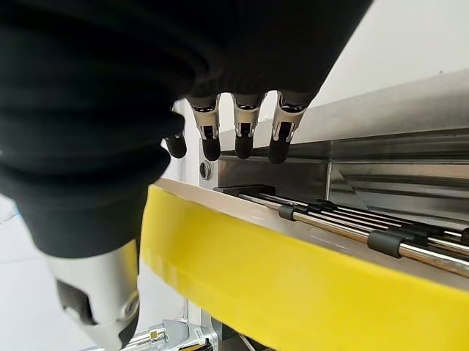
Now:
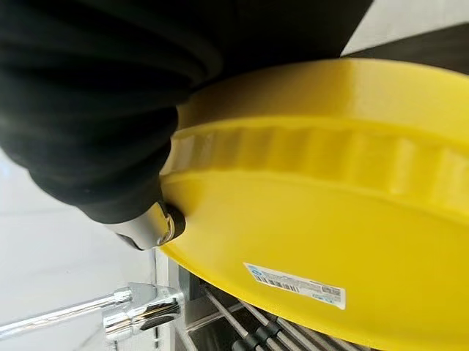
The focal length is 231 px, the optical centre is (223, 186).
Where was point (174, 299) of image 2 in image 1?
[207, 340]
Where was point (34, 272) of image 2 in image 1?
hidden
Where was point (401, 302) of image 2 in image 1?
out of view
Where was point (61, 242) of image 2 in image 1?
hidden
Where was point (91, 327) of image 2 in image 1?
out of view
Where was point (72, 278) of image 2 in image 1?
hidden
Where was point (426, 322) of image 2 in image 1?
out of view
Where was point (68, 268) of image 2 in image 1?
hidden
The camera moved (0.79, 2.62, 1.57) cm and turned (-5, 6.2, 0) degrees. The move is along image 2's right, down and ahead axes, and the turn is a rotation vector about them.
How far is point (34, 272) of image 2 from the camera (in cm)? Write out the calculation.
In image 1: hidden, so can't triangulate
Depth by eye ≈ 34.7 cm
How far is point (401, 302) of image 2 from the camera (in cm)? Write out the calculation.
In image 1: out of view, so can't triangulate
Depth by eye ≈ 11.4 cm
